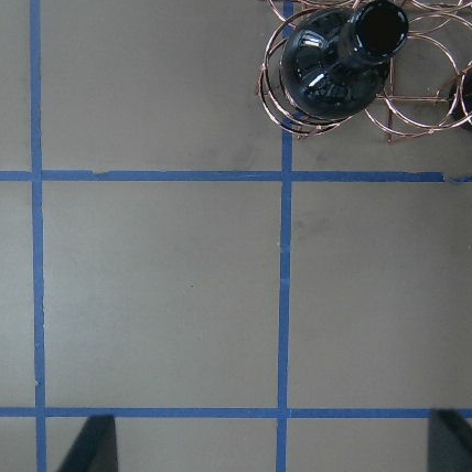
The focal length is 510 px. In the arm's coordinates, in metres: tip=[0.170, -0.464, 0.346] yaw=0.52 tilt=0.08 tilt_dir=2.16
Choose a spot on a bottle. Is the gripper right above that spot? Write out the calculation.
Bottle: at (334, 64)
Spot straight below the gripper: (246, 287)
Error right in the image ≈ 0.051 m
Error up in the image ≈ 0.157 m
Image right, in the arm's axes = (cos(yaw), sin(yaw)) = (cos(0.52), sin(0.52)) = (0.868, 0.497)
Image up, in the arm's axes = (-sin(yaw), cos(yaw)) = (-0.497, 0.868)
Move = error right · image right + error up · image up = 0.051 · (0.868, 0.497) + 0.157 · (-0.497, 0.868) = (-0.034, 0.162) m
Target = tip + move = (0.170, -0.464) + (-0.034, 0.162) = (0.136, -0.302) m
Length of the move = √((-0.034)² + 0.162²) = 0.166 m
Lined up (within 0.02 m)? 0.166 ≥ 0.02, so no
